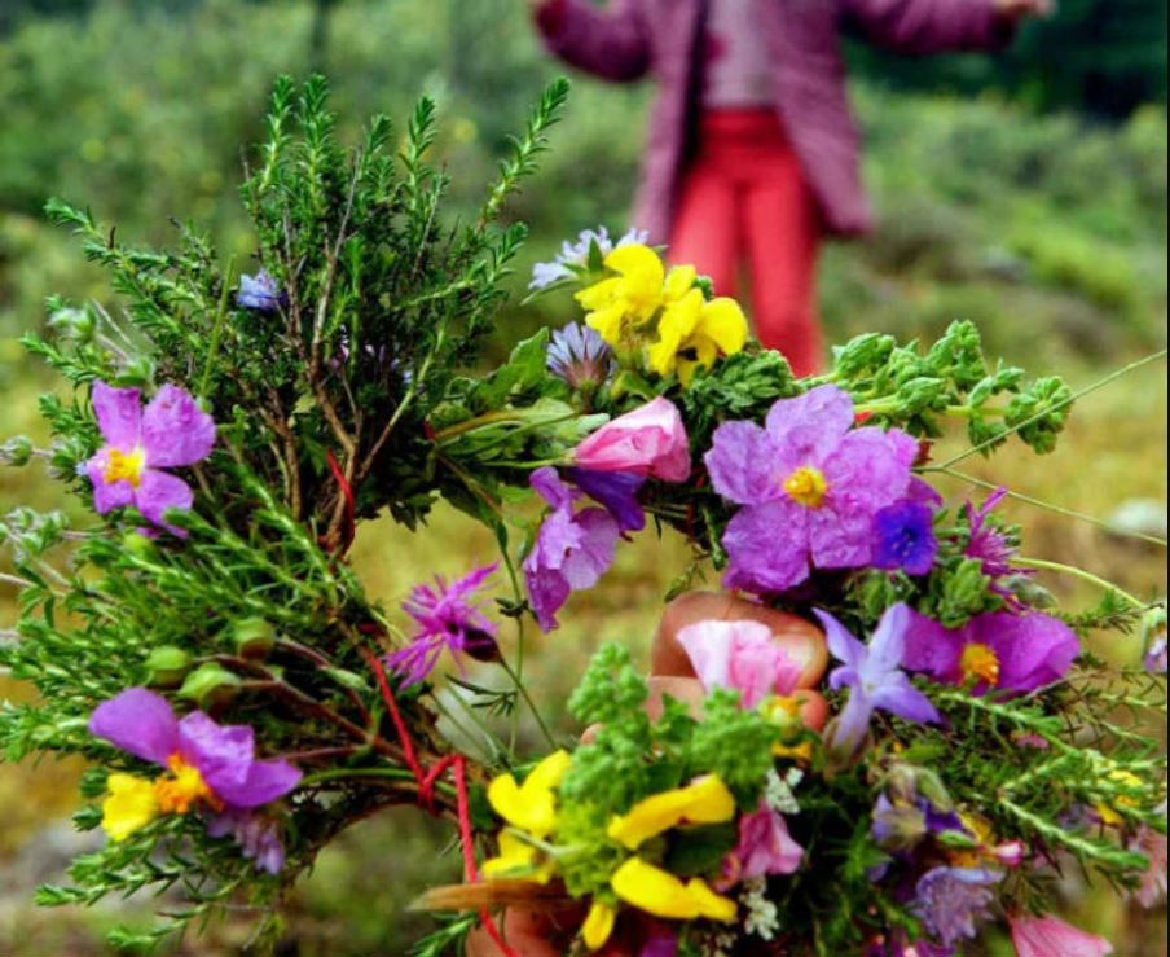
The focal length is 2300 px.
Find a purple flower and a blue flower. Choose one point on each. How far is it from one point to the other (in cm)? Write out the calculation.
Purple flower: at (804, 487), depth ~ 53.2 cm
Blue flower: at (872, 677), depth ~ 50.1 cm
Offset across the image ~ 4.3 cm
Depth offset = 53.2 - 50.1 = 3.1 cm
Distance = sqrt(offset across the image**2 + depth offset**2) = sqrt(4.3**2 + 3.1**2) = 5.3 cm
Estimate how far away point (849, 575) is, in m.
0.539
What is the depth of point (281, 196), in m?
0.545
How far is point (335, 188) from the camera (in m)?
0.547
